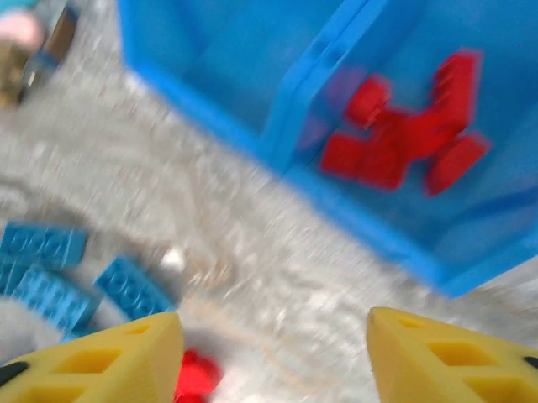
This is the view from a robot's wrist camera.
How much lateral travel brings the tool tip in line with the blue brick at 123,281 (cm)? Left: 12.0 cm
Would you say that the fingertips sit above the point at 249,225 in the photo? Nope
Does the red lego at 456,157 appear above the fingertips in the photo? Yep
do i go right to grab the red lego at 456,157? Yep
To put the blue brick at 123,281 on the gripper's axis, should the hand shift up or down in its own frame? Down
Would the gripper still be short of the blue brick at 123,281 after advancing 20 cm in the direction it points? Nope
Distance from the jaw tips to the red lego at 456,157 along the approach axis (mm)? 172 mm
